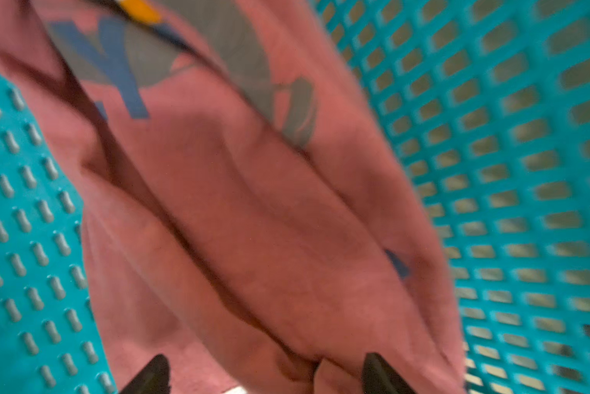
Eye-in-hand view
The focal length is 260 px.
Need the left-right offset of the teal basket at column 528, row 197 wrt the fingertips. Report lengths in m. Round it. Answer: About 0.10 meters right, I think.
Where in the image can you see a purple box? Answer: This image doesn't seem to have a purple box in it.
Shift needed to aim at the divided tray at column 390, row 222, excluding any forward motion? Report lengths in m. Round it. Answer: The camera can't see the divided tray from here.
